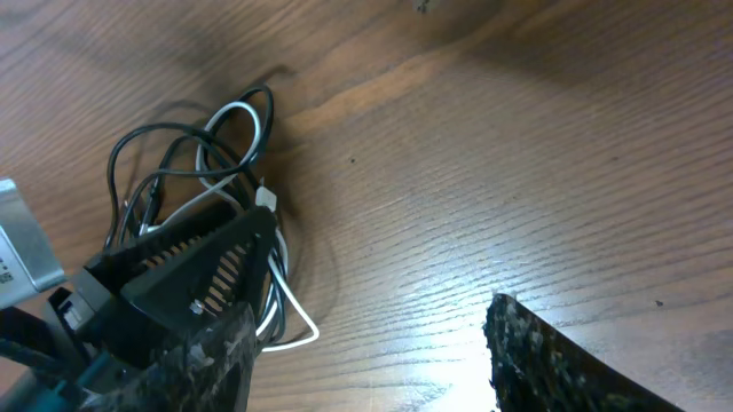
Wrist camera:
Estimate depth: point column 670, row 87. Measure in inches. 7.0 in
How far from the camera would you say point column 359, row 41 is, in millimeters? 227 mm
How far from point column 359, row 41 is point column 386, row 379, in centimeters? 22.5 cm
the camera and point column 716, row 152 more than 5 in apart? yes
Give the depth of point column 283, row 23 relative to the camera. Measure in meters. 0.242 m
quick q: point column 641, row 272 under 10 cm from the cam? no
